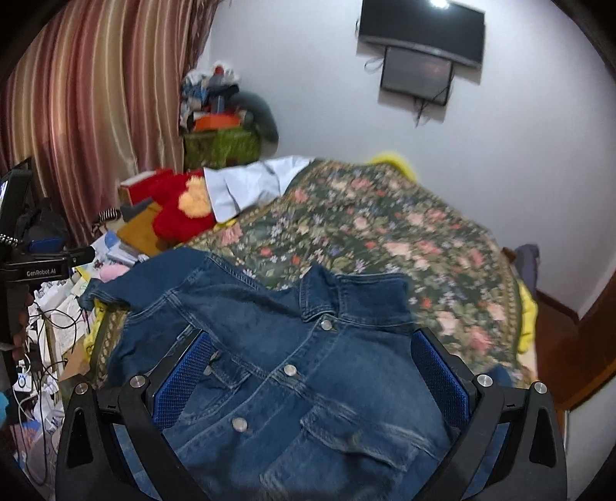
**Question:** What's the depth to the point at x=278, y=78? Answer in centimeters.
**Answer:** It's about 133.1 centimeters away.

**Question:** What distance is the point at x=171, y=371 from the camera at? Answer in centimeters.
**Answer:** Roughly 7.2 centimeters from the viewpoint.

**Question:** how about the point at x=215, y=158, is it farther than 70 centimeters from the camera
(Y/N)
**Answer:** Y

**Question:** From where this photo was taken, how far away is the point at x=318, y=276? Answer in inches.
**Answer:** The depth is 16.4 inches.

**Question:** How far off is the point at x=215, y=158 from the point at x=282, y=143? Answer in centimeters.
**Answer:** Approximately 52.8 centimeters.

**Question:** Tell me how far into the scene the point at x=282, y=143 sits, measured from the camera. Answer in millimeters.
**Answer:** I'd say 1635 millimeters.

